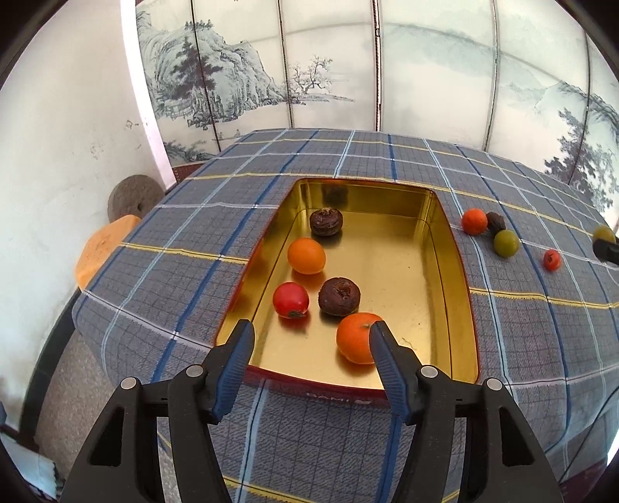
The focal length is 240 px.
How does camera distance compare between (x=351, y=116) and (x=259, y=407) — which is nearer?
(x=259, y=407)

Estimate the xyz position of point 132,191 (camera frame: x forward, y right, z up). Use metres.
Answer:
(1.173, -1.157, 0.460)

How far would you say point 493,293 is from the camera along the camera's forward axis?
0.200m

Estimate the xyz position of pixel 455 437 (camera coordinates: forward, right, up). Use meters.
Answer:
(0.115, 0.108, -0.129)

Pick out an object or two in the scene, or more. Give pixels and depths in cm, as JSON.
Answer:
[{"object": "plaid tablecloth", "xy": [193, 240], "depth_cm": 29.8}]

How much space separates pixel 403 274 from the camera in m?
0.230

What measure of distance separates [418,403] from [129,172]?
1.804 meters

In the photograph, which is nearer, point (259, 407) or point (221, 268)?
point (259, 407)

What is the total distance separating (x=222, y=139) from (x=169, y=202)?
1.090 m

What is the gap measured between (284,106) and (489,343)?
4.167 feet

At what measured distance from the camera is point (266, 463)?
0.407ft

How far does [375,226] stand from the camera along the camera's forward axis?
0.285 metres

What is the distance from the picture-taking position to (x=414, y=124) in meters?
0.787

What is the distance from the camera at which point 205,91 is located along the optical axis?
1008mm

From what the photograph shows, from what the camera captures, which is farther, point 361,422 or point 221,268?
point 221,268

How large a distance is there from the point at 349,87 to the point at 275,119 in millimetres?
463

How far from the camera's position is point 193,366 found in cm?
7.3

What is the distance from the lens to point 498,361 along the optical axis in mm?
150
